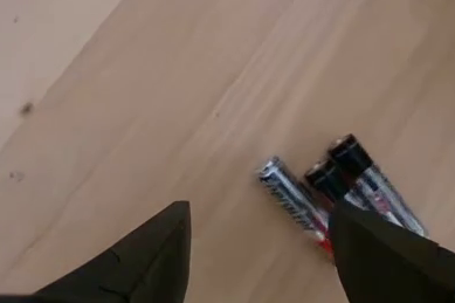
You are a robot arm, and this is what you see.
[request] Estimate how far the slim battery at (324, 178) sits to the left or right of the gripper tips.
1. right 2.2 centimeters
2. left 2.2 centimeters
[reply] 1
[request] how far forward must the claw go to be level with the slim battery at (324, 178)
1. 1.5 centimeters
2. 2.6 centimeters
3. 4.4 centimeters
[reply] 1
